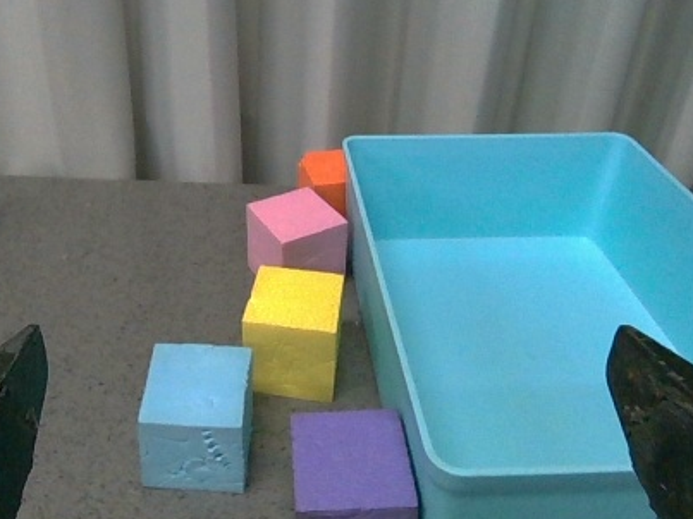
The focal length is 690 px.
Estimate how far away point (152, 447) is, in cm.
38.2
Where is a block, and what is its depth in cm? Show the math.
Location: (196, 401)
Edge pixels: (190, 488), (199, 344)
Span in the image = sqrt((199 - 190)^2 + (488 - 344)^2) = 144 px
Actual span ≈ 8.2 cm
Depth = focal length * actual span / span in the image = 690 * 8.2 / 144 = 39.3 cm
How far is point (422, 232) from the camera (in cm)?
61.7
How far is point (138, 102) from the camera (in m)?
0.71
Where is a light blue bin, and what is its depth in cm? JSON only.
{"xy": [506, 251], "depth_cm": 60.2}
